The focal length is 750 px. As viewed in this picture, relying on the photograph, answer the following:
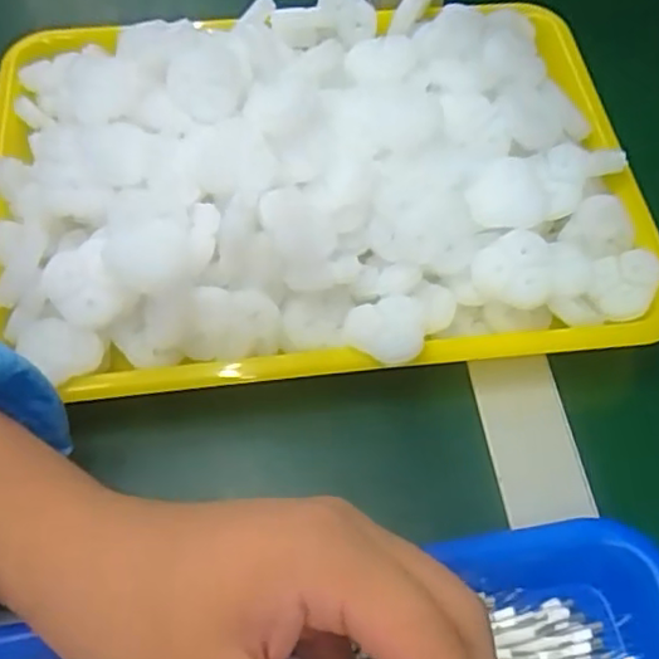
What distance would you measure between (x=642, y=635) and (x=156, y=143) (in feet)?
0.99

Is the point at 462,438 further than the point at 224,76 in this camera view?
No

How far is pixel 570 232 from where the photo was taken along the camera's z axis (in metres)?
0.37

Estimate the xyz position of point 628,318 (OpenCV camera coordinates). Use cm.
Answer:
(14.2, -0.5, 35.4)

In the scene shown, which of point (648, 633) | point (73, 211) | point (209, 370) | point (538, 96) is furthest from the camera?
point (538, 96)

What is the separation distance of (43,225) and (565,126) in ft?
0.90

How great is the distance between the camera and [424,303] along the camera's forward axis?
34.6 centimetres

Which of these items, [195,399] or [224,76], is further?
[224,76]

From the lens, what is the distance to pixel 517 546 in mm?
290

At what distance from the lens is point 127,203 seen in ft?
1.15

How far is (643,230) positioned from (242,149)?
20.4cm

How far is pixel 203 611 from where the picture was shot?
19.6 centimetres

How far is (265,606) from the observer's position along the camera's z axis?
0.641 feet

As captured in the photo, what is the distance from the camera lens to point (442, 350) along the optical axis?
0.34m

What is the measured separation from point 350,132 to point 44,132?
0.534 ft

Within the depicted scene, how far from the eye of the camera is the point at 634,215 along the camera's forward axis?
1.249ft

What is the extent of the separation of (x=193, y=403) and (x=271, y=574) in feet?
0.48

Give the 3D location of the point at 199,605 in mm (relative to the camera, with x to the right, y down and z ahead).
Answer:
(-34, 73, 196)

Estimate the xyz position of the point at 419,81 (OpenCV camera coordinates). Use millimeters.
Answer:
(46, -126, 389)

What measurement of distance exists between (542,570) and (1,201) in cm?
30.5

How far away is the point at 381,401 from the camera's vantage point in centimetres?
33.9

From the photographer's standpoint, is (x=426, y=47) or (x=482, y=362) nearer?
(x=482, y=362)

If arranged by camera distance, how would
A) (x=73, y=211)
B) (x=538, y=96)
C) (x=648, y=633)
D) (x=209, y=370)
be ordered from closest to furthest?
(x=648, y=633) → (x=209, y=370) → (x=73, y=211) → (x=538, y=96)
